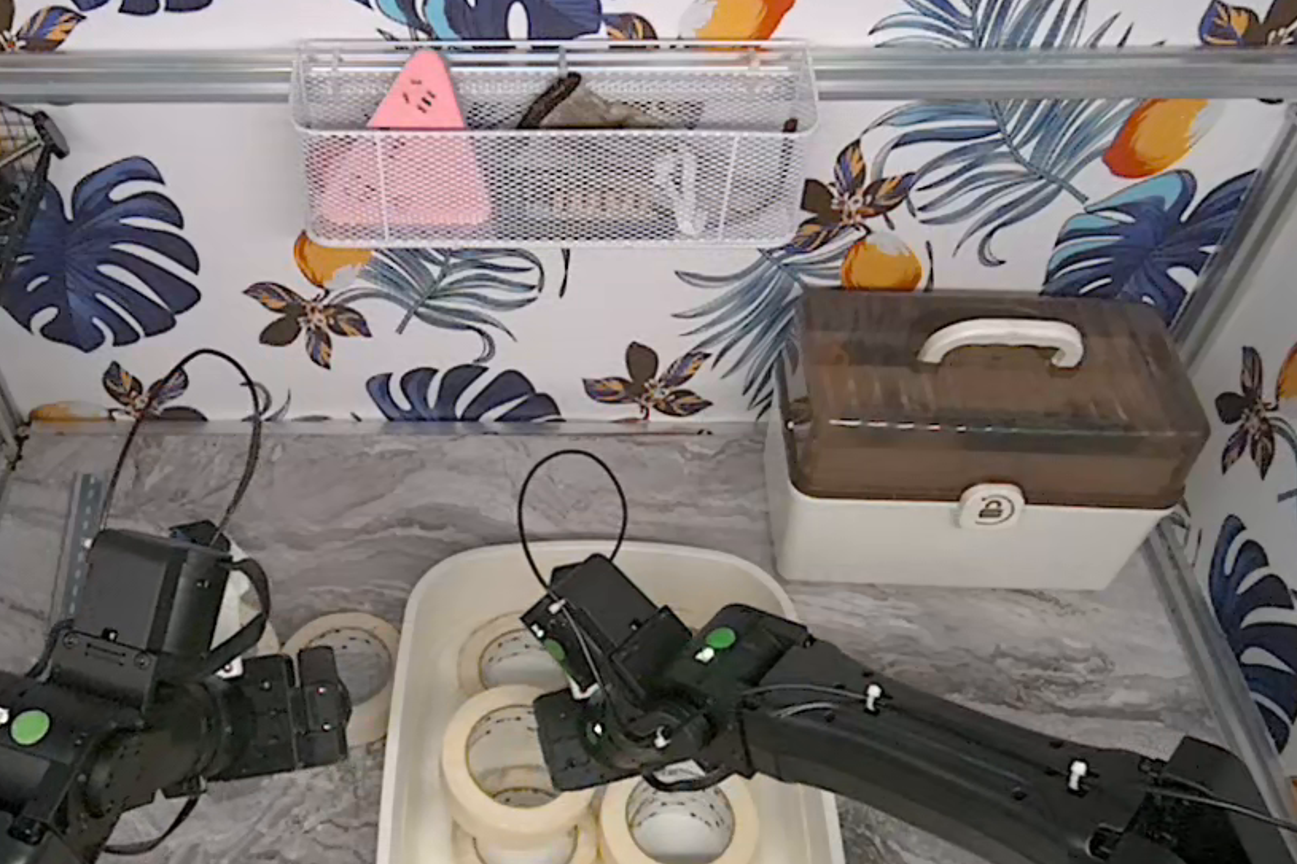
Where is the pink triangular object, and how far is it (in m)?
(416, 167), 0.886 m
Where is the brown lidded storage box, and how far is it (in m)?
(987, 438), 0.937 m
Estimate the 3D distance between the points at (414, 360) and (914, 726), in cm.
76.5
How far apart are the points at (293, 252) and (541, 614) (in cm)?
56.6
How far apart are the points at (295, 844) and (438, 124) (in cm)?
57.5
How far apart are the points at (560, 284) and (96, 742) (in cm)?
75.9
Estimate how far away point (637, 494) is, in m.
1.182
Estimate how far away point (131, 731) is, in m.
0.514
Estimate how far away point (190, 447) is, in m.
1.216
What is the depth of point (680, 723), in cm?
60.9
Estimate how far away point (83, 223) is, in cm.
107.5
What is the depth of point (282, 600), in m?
1.104
